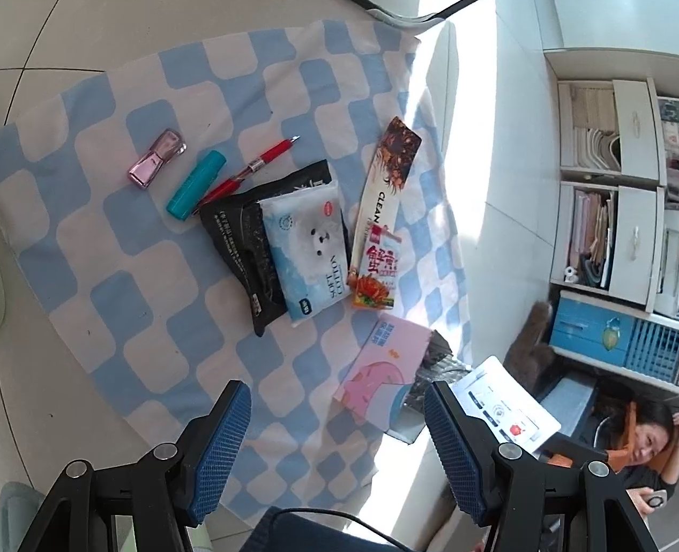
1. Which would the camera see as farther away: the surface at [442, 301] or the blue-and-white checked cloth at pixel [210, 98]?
surface at [442, 301]
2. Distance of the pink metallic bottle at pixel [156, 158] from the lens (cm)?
23.7
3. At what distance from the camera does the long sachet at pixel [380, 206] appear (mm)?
433
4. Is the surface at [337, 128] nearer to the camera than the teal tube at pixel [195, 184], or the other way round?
teal tube at pixel [195, 184]
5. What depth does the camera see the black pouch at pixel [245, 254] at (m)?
0.310
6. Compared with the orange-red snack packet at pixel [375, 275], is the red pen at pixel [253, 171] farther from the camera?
no
